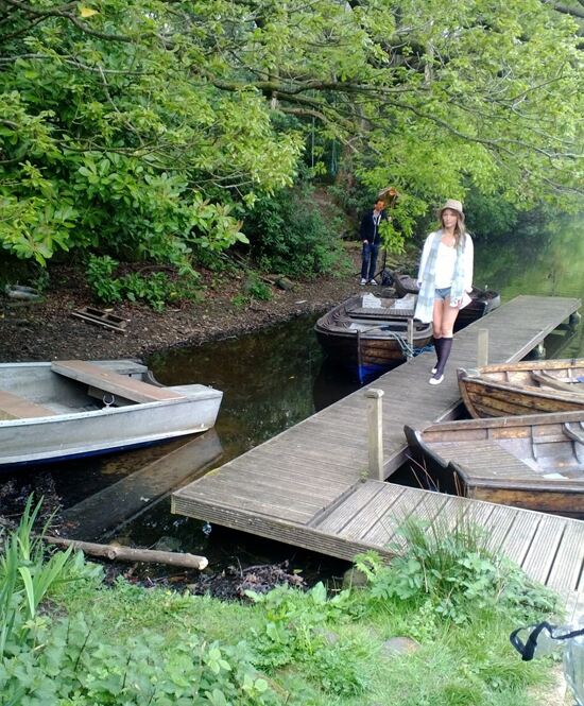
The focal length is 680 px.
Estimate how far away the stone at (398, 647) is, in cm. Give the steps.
Opposite edges: (382, 646), (419, 646)
Physical size ≈ 17.8 cm
Size in the image = 419 − 382 = 37 px
Distance = focal length × physical size / size in the image = 680 × 17.8 / 37 = 327.1 cm
